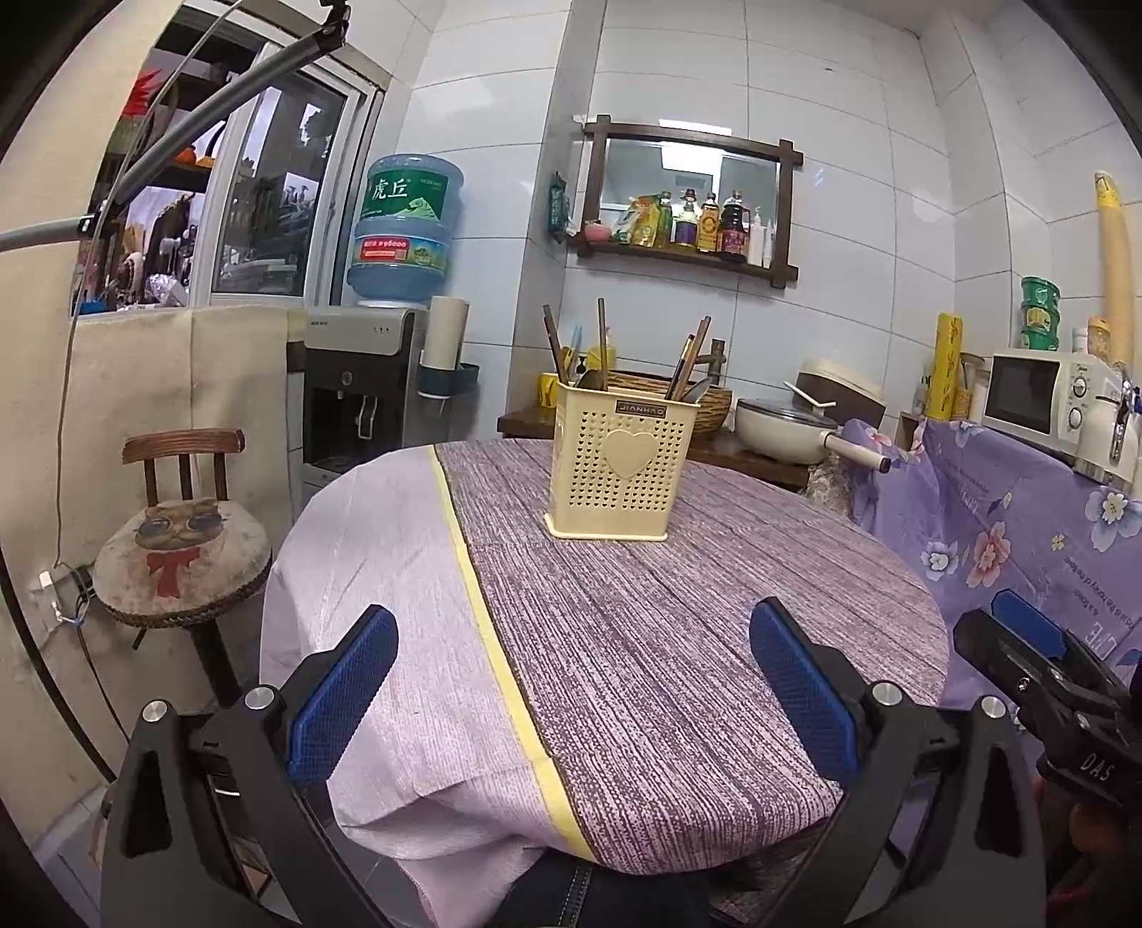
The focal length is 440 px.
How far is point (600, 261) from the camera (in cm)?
136.6
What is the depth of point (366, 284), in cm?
90.7
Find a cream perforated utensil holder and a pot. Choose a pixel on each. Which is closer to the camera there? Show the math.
Cream perforated utensil holder: at (620, 442), depth: about 42.8 cm
Pot: at (794, 436), depth: about 93.5 cm
Depths: 42.8 < 93.5
Closer: cream perforated utensil holder
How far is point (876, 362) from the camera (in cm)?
122.9
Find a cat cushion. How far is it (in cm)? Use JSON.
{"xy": [223, 555], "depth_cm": 45.4}
